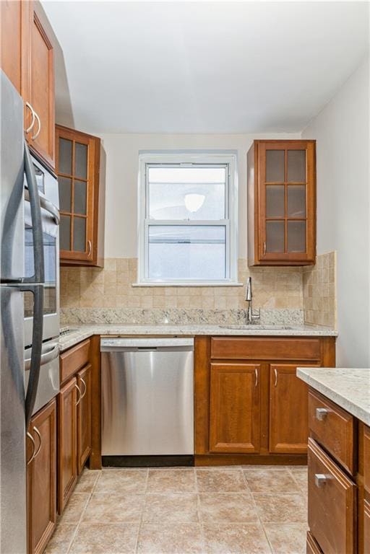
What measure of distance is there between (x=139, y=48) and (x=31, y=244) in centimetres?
138

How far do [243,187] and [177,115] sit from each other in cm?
82

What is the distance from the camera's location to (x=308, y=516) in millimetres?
1519

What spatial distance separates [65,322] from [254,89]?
226 centimetres

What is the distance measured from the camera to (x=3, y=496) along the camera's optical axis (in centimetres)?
98

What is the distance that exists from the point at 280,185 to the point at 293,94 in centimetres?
67

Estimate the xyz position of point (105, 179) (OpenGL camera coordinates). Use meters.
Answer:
(-0.67, 0.83, -3.38)

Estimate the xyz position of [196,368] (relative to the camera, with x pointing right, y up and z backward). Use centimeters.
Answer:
(8, -63, -274)

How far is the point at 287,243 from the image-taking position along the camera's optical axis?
10.1ft

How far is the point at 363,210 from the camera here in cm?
227

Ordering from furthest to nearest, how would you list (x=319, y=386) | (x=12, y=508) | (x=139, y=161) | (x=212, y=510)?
(x=139, y=161) > (x=212, y=510) > (x=319, y=386) > (x=12, y=508)

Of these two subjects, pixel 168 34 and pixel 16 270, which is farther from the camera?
pixel 168 34

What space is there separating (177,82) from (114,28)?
23.8 inches

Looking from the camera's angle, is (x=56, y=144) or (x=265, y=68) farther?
(x=56, y=144)

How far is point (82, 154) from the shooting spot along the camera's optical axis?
9.81 feet

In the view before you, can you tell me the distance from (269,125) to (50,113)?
1961mm

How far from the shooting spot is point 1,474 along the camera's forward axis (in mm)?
968

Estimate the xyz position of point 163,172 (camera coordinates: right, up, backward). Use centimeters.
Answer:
(-19, 91, -349)

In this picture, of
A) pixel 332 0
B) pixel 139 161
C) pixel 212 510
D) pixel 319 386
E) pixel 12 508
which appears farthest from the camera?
pixel 139 161

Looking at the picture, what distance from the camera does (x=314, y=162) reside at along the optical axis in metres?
3.09

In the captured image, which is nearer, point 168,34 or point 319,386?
point 319,386

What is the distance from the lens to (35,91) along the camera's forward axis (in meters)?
1.60

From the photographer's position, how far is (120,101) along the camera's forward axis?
2777 mm
